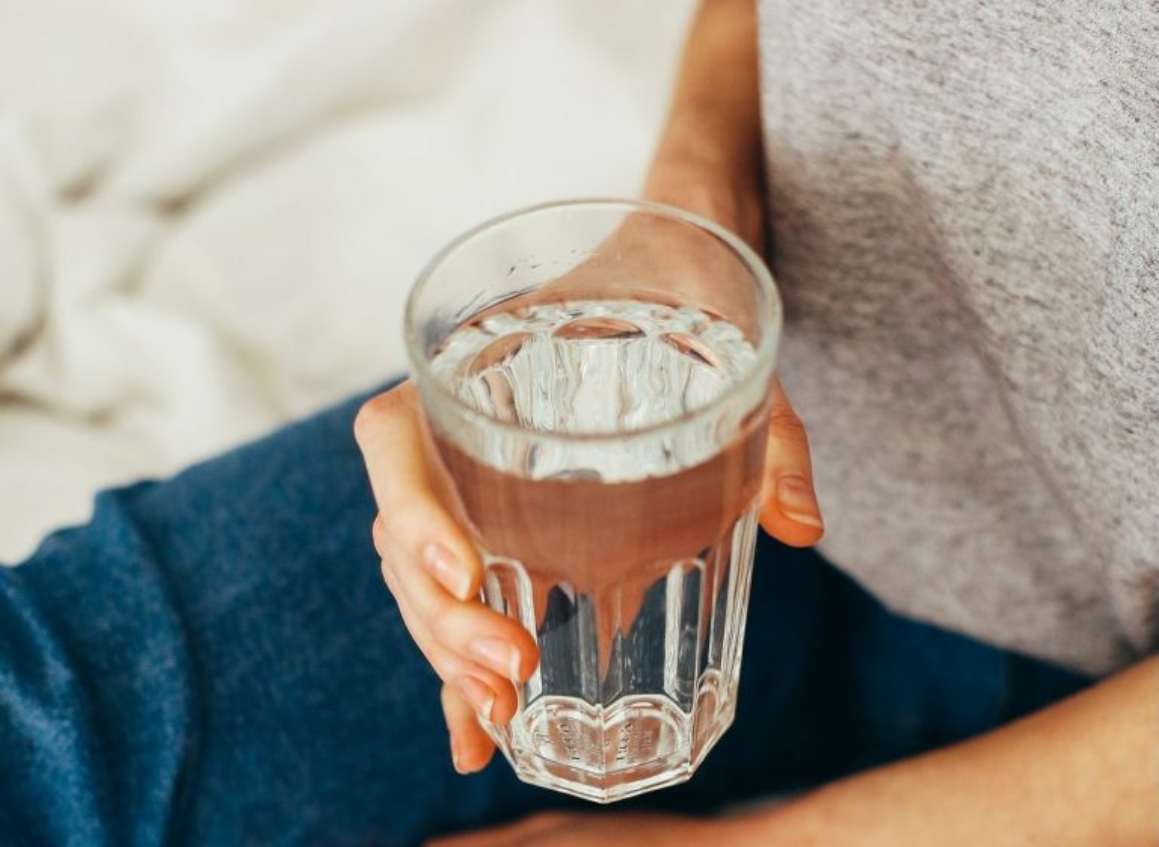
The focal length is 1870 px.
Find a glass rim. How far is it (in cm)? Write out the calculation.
Location: (624, 206)
Endpoints: (403, 329), (780, 305)
Apparent size = √((780 − 403)² + (329 − 305)²) = 378 px
Actual size ≈ 8.4 cm
Distance = focal length × actual size ÷ apparent size = 1870 × 8.4 ÷ 378 = 41.6 cm
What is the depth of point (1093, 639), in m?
0.64
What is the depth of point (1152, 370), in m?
0.50
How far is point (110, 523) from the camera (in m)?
0.57
